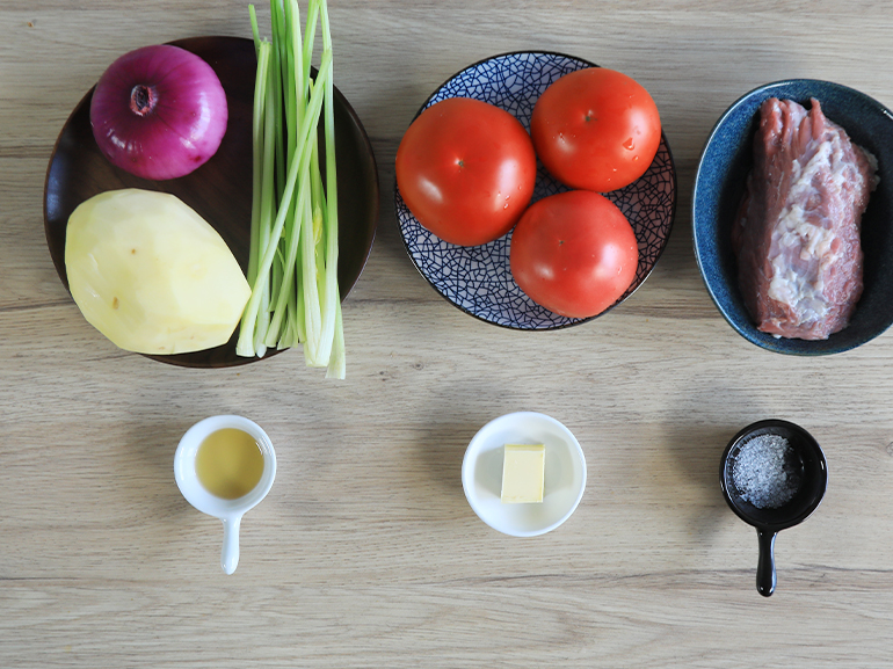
Say whether the green onion at (292, 193) is located less than 900 millimeters from the camera that shot this.
Answer:
yep
Say whether the raw meat is located less than 300 millimeters from the camera that shot this.
Answer:
nope
Say whether the dark blue bowl at (880, 223) is located less than 200 millimeters from the camera that shot this.
Answer:
nope
Say whether the spot at pixel (888, 62) is located less than 300 millimeters from the camera that shot this.
Answer:
nope
Say whether the dark wooden plate at (218, 180) is located less than 700 millimeters from the camera that shot this.
Answer:
yep
Say whether the blue and white ceramic plate at (491, 260) is located less than 200 millimeters from the camera that shot this.
Answer:
nope
